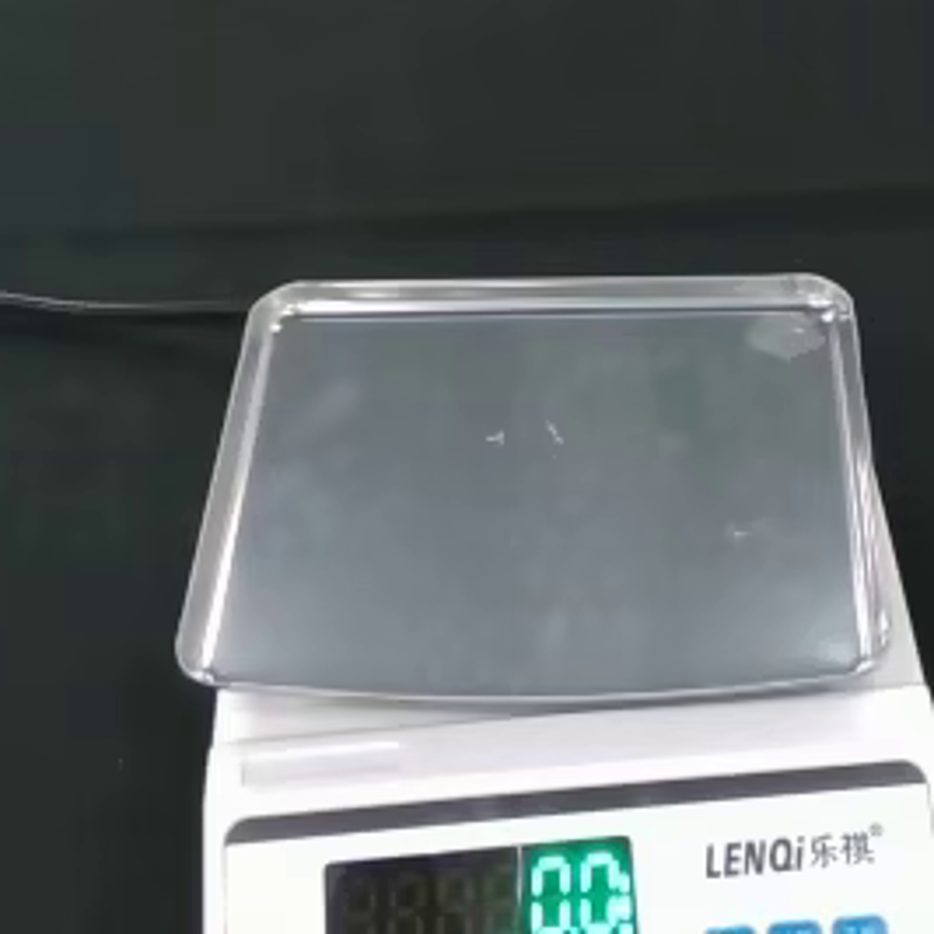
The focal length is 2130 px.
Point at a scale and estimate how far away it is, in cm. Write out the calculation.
Pixel: (578, 788)
Opposite edges: (218, 711), (916, 669)
Apparent span = sqrt((916 - 218)**2 + (711 - 669)**2) = 699 px
Actual span ~ 18.1 cm
Depth = focal length * actual span / apparent span = 2130 * 18.1 / 699 = 55.2 cm
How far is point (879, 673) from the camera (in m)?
0.558
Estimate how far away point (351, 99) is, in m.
0.856
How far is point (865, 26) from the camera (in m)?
0.897
